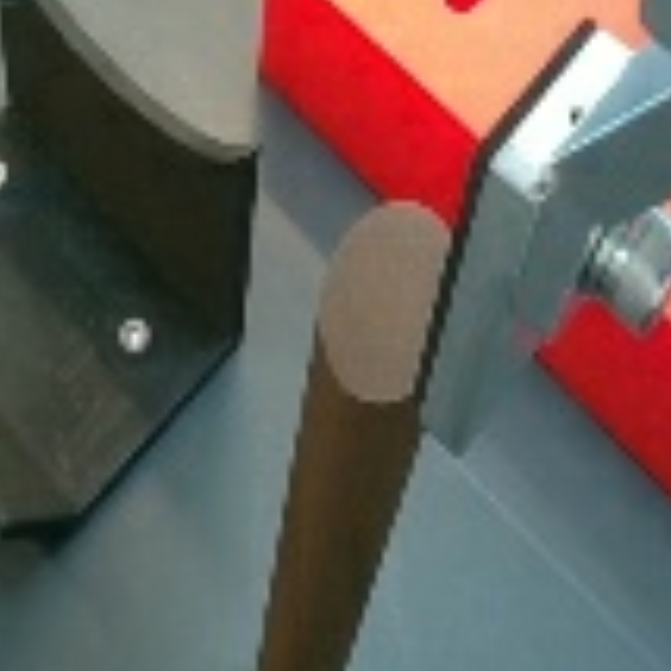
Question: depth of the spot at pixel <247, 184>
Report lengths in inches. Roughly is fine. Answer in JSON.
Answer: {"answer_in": 11}

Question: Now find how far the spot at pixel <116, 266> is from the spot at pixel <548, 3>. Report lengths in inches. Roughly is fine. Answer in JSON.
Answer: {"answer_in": 7}

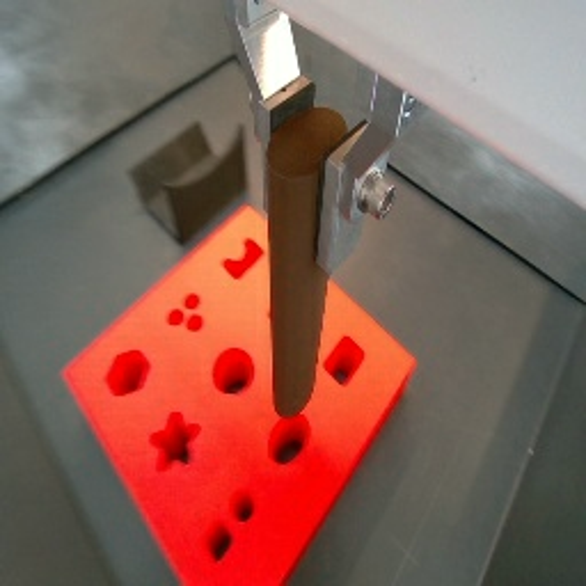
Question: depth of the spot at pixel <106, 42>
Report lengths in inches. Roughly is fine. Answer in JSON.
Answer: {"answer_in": 22}

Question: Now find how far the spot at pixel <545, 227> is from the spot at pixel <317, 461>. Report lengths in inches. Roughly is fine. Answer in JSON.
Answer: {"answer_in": 14}

